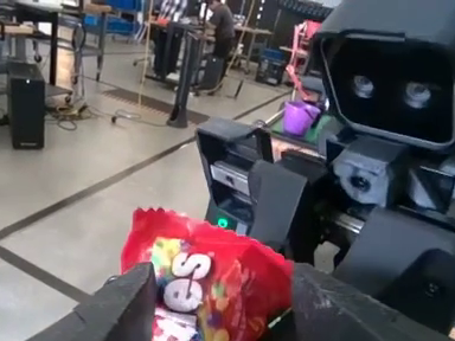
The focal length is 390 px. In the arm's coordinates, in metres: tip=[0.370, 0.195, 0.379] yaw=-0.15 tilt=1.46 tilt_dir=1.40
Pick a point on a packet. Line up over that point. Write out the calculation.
Packet: at (202, 295)
Going straight down, the gripper lands at: (227, 283)
Offset right in the picture ≈ -0.006 m
Offset up in the picture ≈ -0.004 m
Picture right, in the arm's axes = (cos(yaw), sin(yaw)) = (cos(-0.15), sin(-0.15)) = (0.989, -0.149)
Picture up, in the arm's axes = (-sin(yaw), cos(yaw)) = (0.149, 0.989)
Move = offset right · picture right + offset up · picture up = -0.006 · (0.989, -0.149) + (-0.004) · (0.149, 0.989) = (-0.007, -0.003) m
Goal = tip + move = (0.370, 0.195) + (-0.007, -0.003) = (0.363, 0.192) m
Length of the move = √((-0.007)² + (-0.003)²) = 0.008 m
Already lined up (within 0.02 m)? 0.008 < 0.02, so yes
